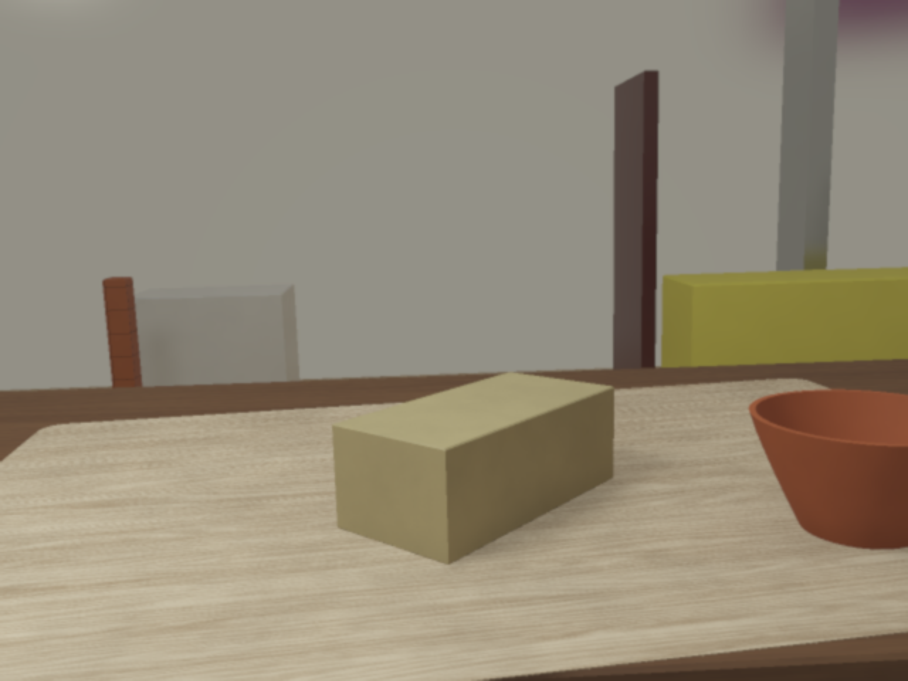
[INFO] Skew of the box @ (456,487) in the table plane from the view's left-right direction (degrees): 50
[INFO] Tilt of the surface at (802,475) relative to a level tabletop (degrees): 66
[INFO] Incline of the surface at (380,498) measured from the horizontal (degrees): 90
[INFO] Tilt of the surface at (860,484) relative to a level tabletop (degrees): 66
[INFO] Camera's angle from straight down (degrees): 80
